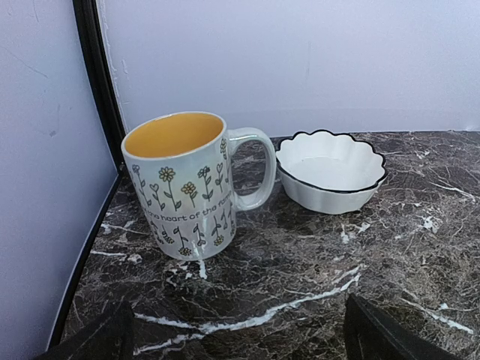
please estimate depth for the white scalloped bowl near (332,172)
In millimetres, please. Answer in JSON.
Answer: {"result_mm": 323}
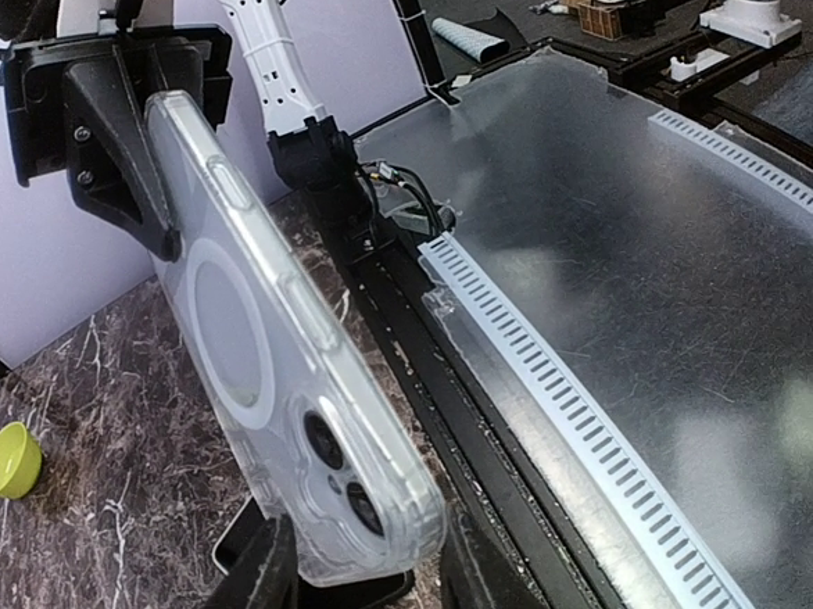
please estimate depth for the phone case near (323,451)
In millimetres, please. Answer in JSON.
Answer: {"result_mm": 97}
